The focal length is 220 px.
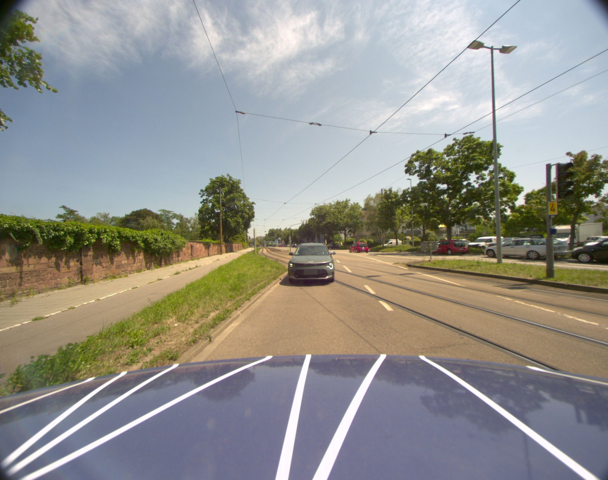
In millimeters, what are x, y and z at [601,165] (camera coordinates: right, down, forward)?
(16971, -4219, 12277)

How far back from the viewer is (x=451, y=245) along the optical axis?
805 inches

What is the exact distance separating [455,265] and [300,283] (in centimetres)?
831

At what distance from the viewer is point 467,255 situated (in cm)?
2023

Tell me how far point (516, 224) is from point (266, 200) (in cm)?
4130

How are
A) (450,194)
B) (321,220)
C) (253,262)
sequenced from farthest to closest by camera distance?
(321,220), (450,194), (253,262)

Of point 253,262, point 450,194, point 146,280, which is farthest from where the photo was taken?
point 450,194

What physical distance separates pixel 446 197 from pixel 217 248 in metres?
33.2

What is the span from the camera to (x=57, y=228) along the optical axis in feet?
25.7

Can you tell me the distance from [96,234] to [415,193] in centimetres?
2602

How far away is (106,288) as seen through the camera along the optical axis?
29.2ft

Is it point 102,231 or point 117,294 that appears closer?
point 117,294

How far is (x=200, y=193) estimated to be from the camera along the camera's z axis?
151 ft

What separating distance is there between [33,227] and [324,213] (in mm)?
58069

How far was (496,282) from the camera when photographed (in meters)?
7.76

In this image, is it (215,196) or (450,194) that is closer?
(450,194)

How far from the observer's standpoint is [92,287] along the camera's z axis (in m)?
9.26

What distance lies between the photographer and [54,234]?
7.76m

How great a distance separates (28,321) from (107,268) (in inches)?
247

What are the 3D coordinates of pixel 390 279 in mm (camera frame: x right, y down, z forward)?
(3677, 1697, 9280)

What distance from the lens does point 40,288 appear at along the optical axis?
24.5 ft

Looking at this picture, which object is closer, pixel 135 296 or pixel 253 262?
pixel 135 296

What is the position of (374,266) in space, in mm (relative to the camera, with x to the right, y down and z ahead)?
(4594, 1705, 14151)
